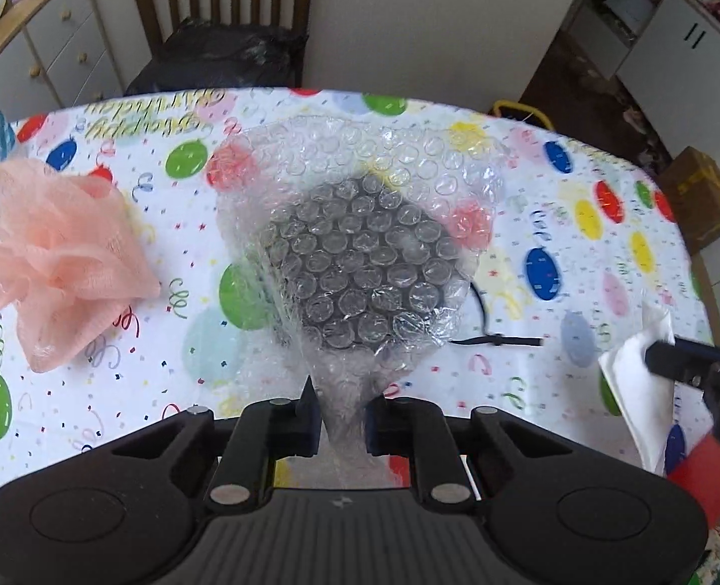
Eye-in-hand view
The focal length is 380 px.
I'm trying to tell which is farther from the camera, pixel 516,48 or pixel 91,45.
Pixel 516,48
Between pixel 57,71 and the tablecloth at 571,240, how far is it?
92.2 cm
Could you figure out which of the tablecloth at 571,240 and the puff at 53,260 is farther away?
The tablecloth
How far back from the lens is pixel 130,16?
61.6 cm
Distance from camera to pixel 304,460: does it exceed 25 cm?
No
